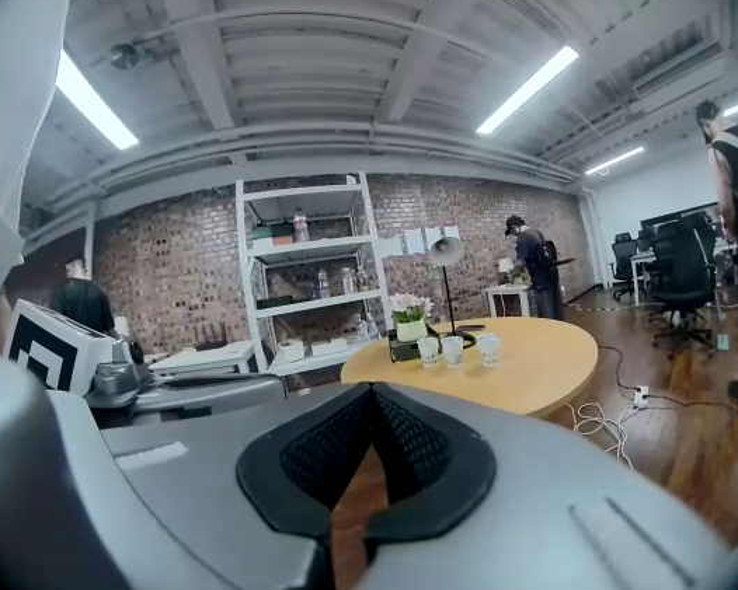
Question: camera to pixel (502, 199) distance pls
Answer: The camera sees pixel (502, 199) at a depth of 2.70 m.

Question: Would pixel (382, 199) be farther from the viewpoint than pixel (195, 337)?
Answer: Yes

Question: Find the depth of pixel (213, 231).
Answer: Along the camera's viewing axis, pixel (213, 231) is 1.75 m out.

Question: What's the distance to pixel (299, 386) from the camera position?
Answer: Looking through the camera, pixel (299, 386) is about 1.94 m away.

Question: Depth to pixel (532, 255), please.
Answer: The camera sees pixel (532, 255) at a depth of 1.79 m.

Question: What distance is pixel (288, 191) from the camera at?
Answer: Looking through the camera, pixel (288, 191) is about 1.36 m away.

Question: How far would I have to move to get from pixel (502, 199) to pixel (532, 255) in a straight line?
Answer: A straight line from pixel (502, 199) to pixel (532, 255) would be 1.46 m long.

